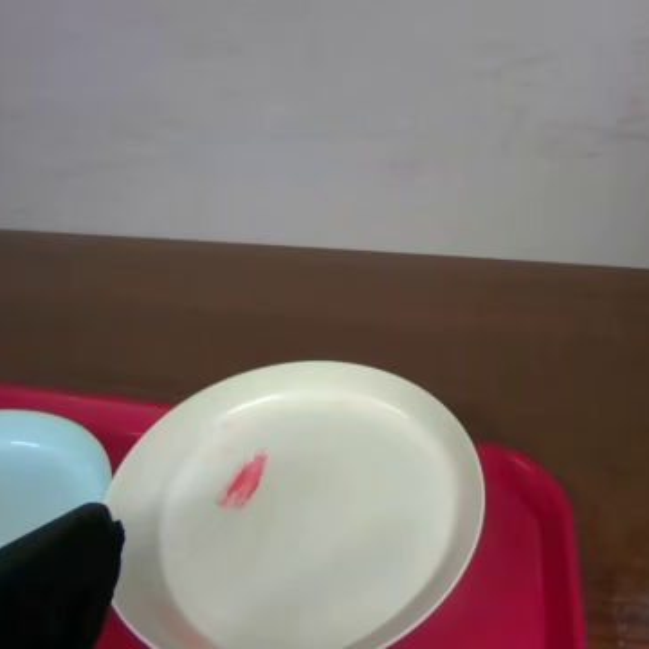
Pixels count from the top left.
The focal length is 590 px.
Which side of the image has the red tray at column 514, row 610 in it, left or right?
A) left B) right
B)
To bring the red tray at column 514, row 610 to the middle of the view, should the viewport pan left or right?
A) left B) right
B)
